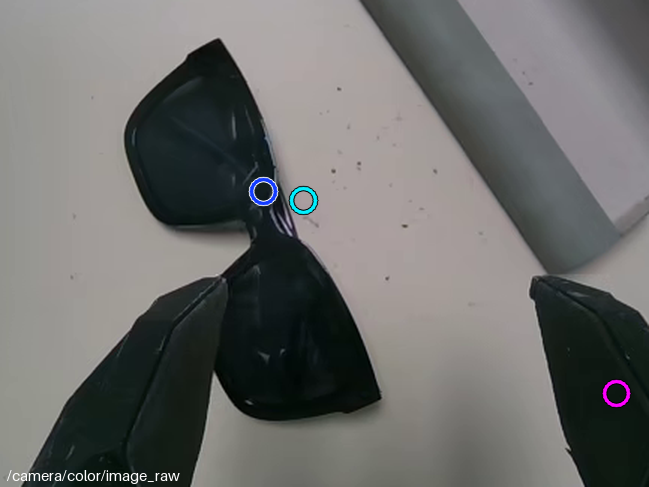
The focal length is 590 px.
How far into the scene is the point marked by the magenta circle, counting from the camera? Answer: 9.0 cm
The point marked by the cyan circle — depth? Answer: 22.8 cm
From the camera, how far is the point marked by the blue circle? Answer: 20.8 cm
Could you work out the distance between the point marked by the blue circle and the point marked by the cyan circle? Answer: 2.4 cm
